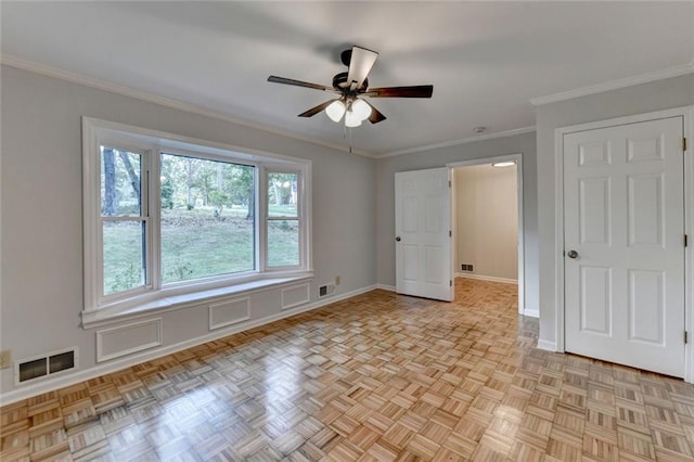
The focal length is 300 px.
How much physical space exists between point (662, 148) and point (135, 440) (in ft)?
13.8

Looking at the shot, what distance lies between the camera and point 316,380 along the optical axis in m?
2.34

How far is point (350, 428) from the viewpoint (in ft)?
5.90

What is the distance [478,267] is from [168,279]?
5.54m

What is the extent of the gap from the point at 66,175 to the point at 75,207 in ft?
0.83

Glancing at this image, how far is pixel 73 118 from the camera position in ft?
7.63

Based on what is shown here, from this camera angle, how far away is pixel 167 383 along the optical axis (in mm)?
2311

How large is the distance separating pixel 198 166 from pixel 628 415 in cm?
421

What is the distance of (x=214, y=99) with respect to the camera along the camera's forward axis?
2.83 m

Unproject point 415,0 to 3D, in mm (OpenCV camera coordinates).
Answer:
(357, -1193, 1539)

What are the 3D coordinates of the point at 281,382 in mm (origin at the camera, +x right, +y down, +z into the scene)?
(-511, 1178, 2314)

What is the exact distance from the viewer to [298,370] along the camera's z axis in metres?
2.49

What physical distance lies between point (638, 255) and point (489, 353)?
146 cm

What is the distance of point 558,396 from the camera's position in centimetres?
210

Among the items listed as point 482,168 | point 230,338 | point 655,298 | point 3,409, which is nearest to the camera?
point 3,409

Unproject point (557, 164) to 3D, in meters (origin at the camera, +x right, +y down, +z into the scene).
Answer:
(1.96, -0.62, 2.77)

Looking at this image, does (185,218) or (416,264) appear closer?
(185,218)

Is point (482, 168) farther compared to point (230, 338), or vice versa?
point (482, 168)

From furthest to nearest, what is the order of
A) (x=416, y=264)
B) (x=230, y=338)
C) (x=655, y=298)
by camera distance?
1. (x=416, y=264)
2. (x=230, y=338)
3. (x=655, y=298)

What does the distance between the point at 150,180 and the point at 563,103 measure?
4004 mm

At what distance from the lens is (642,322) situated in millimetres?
2443

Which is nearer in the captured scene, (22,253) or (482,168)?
(22,253)

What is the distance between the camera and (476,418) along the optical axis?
6.16 ft
